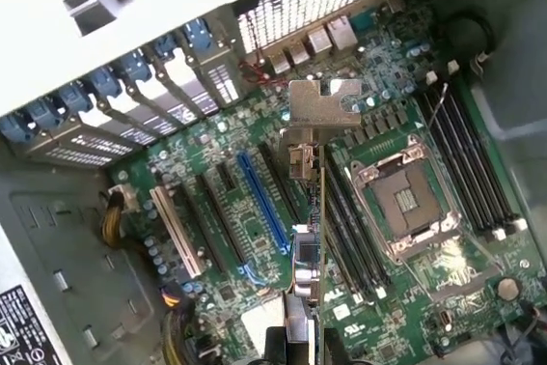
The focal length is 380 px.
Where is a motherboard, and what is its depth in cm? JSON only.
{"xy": [417, 287], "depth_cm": 34.3}
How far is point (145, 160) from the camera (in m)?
0.34
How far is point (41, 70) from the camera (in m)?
0.19
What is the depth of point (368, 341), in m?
0.35
